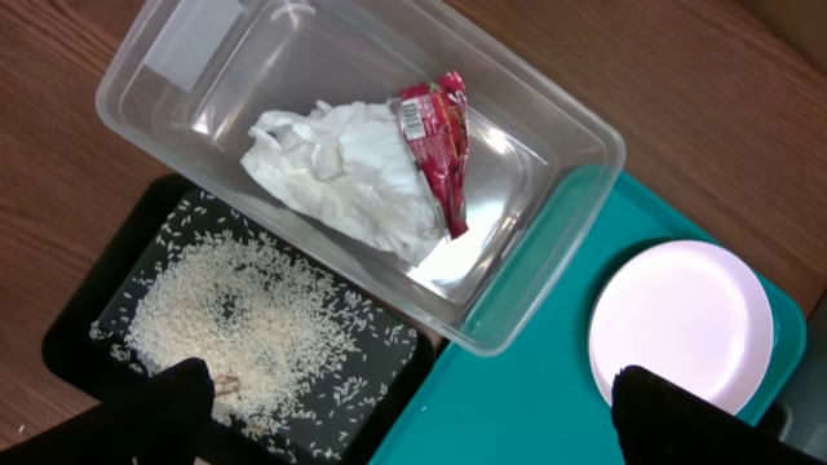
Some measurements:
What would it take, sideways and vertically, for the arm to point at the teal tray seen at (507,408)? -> 88 mm right, 254 mm down
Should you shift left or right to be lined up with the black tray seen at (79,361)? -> Left
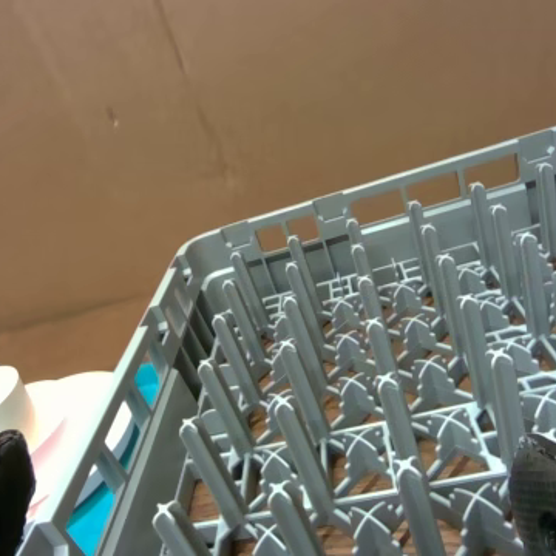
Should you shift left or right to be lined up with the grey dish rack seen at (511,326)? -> Right
